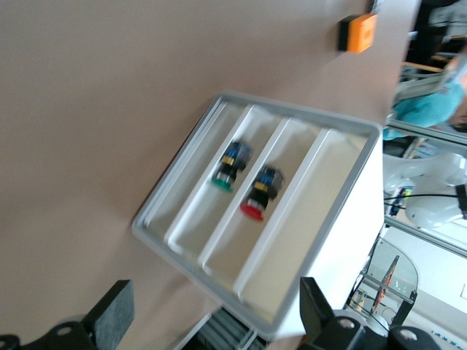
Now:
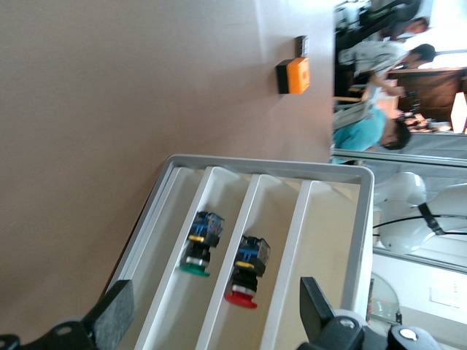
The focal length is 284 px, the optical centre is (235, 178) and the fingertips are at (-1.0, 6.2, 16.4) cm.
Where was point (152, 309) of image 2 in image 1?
[184, 206]
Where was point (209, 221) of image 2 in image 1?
[240, 150]
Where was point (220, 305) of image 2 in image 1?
[234, 212]
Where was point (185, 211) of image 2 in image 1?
[223, 139]
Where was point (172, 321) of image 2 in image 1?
[199, 219]
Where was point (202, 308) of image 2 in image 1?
[221, 213]
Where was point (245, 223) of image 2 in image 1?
[267, 155]
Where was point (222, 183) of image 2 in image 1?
[258, 122]
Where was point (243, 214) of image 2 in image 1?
[267, 148]
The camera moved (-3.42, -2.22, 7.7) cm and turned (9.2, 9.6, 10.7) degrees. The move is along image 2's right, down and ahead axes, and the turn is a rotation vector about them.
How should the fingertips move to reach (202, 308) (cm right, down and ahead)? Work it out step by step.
In image 1: (221, 213)
Lens distortion: small
With the camera's turn undone = (221, 213) rotated by (-9.2, -9.6, -10.7) degrees = (183, 268)
Disparity in y = 268 - 308 = -40 px
Pixels from centre = 268 - 178 = 90 px
Depth = (focal length × move down - pixels from centre × move ahead) / disparity = (284 × (-2.22) - 90 × 7.7) / (-40) = (-630.48 - 693) / (-40) = -1323.48 / (-40) = 33.1 cm
Right of the camera = (x - centre x) × depth / focal length = (202 - 235) × 33.1 / 284 = -3.8 cm
Down from the camera = (y - centre y) × depth / focal length = (308 - 178) × 33.1 / 284 = 15.2 cm
Offset = (right, down, depth) - fingertips = (-3.8, 15.2, 33.1) - (-1.0, 6.2, 16.4) = (-2.8, 9.0, 16.7) cm
Is that point where the fingertips would close? no
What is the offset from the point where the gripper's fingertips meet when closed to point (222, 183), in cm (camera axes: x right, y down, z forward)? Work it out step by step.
In image 1: (258, 122)
Lens distortion: small
With the camera's turn undone = (258, 122) rotated by (-9.2, -9.6, -10.7) degrees = (204, 169)
Disparity in x = 204 - 222 = -18 px
Pixels from centre = 204 - 235 = -31 px
Depth = (focal length × move right - pixels from centre × move ahead) / disparity = (284 × (-3.42) - (-31) × 7.7) / (-18) = (-971.28 - (-238.7)) / (-18) = -732.58 / (-18) = 40.7 cm
Right of the camera ≈ -2.0 cm
Down from the camera ≈ 0.8 cm
Offset = (right, down, depth) - fingertips = (-2.0, 0.8, 40.7) - (-1.0, 6.2, 16.4) = (-1.0, -5.4, 24.3) cm
Is that point where the fingertips would close? no
